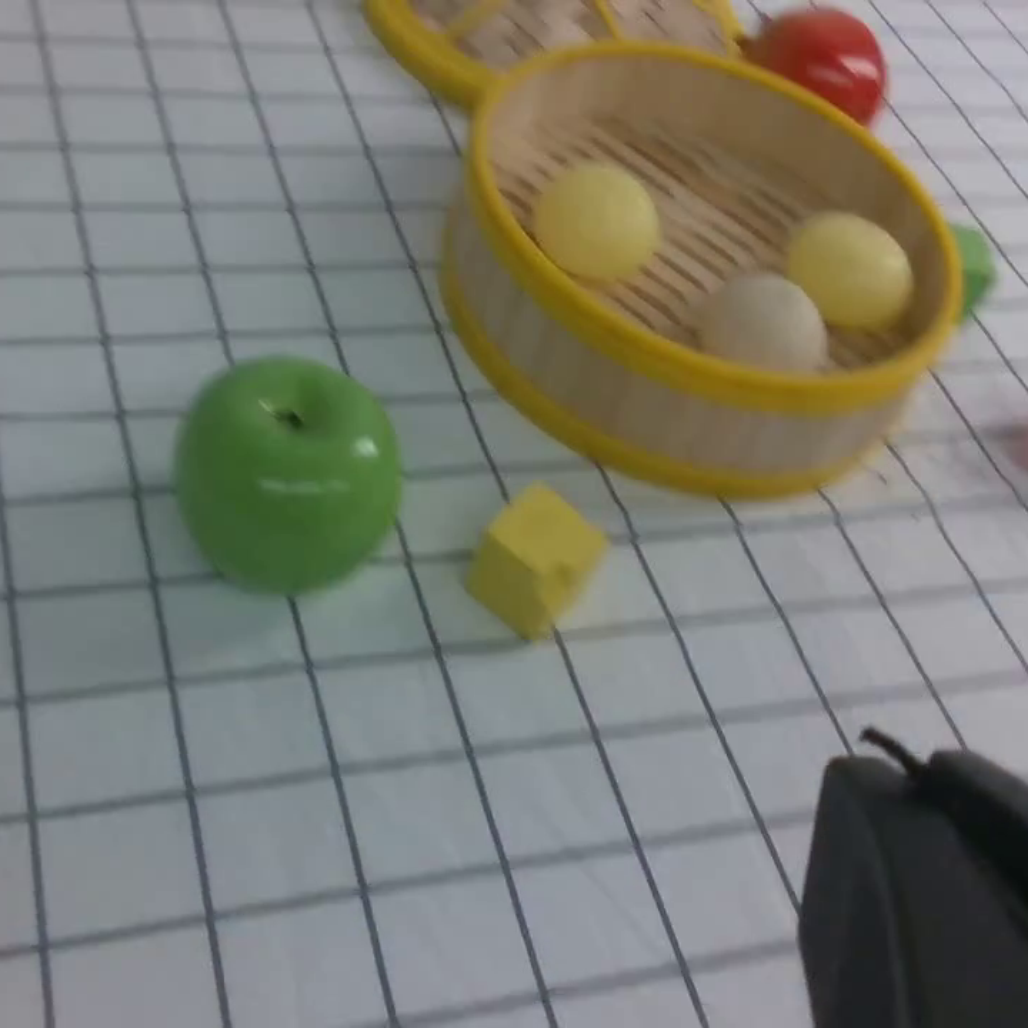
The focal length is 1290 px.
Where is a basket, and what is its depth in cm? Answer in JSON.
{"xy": [747, 154], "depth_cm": 65.7}
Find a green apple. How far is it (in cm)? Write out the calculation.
Location: (284, 447)
Edge pixels: (271, 357), (304, 590)
Size in the image = √((304 - 271)² + (590 - 357)²) = 235 px
True size ≈ 8.3 cm
Distance = focal length · true size / size in the image = 1290 · 8.3 / 235 = 45.6 cm
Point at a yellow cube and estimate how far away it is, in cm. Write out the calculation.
Location: (538, 554)
Edge pixels: (491, 610), (576, 510)
Size in the image = √((576 - 491)² + (610 - 510)²) = 131 px
True size ≈ 5.0 cm
Distance = focal length · true size / size in the image = 1290 · 5.0 / 131 = 49.2 cm
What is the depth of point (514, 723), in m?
0.467
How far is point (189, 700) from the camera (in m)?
0.444
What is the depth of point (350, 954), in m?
0.401
